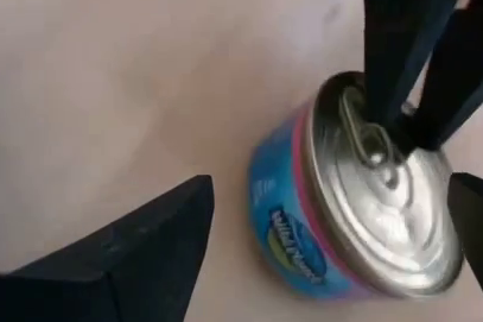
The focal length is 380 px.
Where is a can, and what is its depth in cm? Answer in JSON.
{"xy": [355, 233], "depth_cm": 11.4}
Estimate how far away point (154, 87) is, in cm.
14.7
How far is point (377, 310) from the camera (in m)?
0.167
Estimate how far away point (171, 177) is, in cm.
13.8
